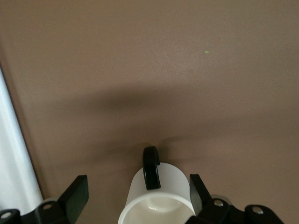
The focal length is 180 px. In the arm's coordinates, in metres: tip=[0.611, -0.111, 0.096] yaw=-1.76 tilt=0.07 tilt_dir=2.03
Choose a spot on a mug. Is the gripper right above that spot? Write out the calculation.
Mug: at (161, 191)
Spot straight below the gripper: (142, 158)
Gap right in the image ≈ 0.021 m
Gap up in the image ≈ -0.031 m
Image right, in the arm's axes = (cos(yaw), sin(yaw)) = (cos(-1.76), sin(-1.76)) = (-0.188, -0.982)
Image up, in the arm's axes = (-sin(yaw), cos(yaw)) = (0.982, -0.188)
Move = gap right × image right + gap up × image up = 0.021 × (-0.188, -0.982) + (-0.031) × (0.982, -0.188) = (-0.034, -0.015) m
New position = tip + move = (0.611, -0.111) + (-0.034, -0.015) = (0.577, -0.126) m
Distance to move = √((-0.034)² + (-0.015)²) = 0.037 m
Lined up (within 0.02 m)? 0.037 ≥ 0.02, so no
